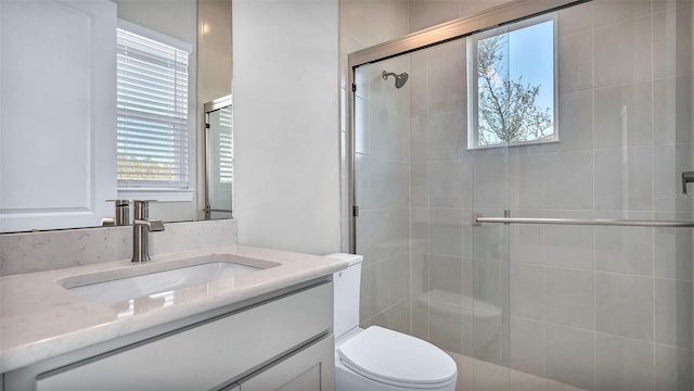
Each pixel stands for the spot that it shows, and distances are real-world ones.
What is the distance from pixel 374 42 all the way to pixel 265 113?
1.00 metres

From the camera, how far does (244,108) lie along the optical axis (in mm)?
1404

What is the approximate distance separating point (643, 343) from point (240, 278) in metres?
1.92

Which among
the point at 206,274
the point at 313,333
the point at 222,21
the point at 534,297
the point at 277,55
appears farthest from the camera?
the point at 534,297

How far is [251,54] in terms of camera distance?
1.44 metres

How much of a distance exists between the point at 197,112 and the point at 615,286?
2.05 m

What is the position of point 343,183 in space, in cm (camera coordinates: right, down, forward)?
(-2, -7, 191)

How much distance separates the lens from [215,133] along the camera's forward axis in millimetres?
1278

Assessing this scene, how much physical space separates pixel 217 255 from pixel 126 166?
1.25 feet

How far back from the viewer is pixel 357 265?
5.37ft

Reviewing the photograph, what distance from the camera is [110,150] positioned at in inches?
39.2

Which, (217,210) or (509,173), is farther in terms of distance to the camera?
(509,173)

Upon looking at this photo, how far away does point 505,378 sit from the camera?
1711mm

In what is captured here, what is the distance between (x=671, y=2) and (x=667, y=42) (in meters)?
0.17

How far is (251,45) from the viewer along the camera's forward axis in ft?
4.74

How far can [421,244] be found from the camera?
1938 millimetres

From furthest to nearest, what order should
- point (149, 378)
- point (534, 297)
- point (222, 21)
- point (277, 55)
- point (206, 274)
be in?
point (534, 297)
point (277, 55)
point (222, 21)
point (206, 274)
point (149, 378)

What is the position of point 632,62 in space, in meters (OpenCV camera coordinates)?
(1.35, -0.63, 1.62)

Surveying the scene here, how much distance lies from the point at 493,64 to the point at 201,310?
167cm

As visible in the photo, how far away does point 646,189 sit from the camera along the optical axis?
158cm

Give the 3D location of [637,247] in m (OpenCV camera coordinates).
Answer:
(1.37, 0.24, 1.63)

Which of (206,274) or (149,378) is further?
(206,274)
